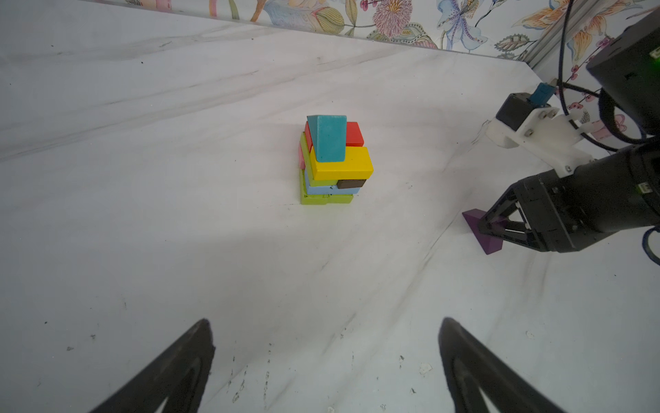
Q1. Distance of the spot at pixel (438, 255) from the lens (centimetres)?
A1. 27.9 cm

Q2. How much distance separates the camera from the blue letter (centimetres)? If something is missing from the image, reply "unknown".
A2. unknown

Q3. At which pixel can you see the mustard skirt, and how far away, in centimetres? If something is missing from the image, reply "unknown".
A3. unknown

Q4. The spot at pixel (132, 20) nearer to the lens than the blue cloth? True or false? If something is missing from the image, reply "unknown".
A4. unknown

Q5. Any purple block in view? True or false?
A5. true

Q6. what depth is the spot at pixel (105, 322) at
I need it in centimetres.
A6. 18.1 cm

